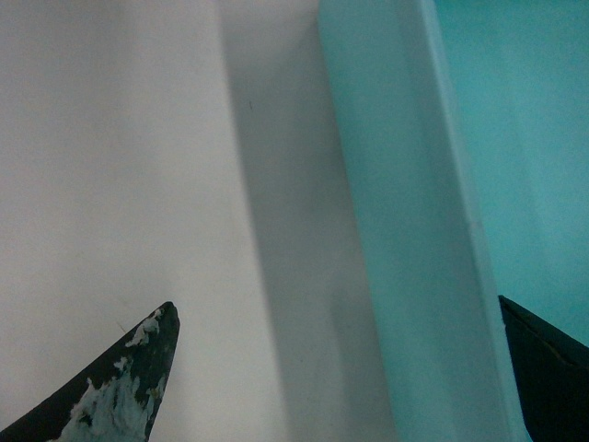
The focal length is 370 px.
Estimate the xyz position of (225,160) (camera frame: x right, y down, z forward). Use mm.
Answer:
(-31, -28, 148)

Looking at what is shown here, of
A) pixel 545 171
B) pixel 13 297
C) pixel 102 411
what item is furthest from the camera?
pixel 545 171

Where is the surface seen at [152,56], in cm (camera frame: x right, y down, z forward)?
(-5.9, -6.8, 14.5)

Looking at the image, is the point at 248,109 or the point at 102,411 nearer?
the point at 102,411

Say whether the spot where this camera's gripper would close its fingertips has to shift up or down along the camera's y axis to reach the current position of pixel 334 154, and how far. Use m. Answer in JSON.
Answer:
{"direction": "up", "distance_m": 0.054}

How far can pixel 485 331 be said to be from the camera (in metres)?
0.079

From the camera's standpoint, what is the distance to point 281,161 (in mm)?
155

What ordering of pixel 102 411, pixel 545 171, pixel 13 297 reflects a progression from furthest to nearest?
pixel 545 171, pixel 13 297, pixel 102 411

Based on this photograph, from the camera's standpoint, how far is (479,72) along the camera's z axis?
17.4cm

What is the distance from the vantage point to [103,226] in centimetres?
13.9

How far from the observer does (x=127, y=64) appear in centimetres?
14.4

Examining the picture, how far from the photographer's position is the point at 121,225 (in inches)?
5.52

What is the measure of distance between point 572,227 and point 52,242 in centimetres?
22.6

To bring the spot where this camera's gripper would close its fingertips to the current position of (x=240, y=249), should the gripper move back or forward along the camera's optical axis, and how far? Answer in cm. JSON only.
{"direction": "forward", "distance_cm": 4.2}

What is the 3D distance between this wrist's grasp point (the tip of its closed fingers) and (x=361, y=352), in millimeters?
62

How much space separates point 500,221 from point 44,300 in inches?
7.45

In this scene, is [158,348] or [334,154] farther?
[334,154]

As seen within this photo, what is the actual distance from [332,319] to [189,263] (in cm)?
6.2

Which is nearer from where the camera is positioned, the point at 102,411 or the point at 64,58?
the point at 102,411

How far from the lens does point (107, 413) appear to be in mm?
68

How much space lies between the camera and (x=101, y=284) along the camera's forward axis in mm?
137

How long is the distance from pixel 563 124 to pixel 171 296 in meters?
0.197

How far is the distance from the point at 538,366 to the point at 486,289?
21mm

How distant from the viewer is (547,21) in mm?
183

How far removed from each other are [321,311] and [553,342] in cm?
8.9

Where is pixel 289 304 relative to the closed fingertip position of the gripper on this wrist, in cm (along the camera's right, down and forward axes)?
(-1.4, 0.7, 4.6)

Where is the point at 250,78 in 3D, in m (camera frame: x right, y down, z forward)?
(-0.022, -0.063, 0.153)
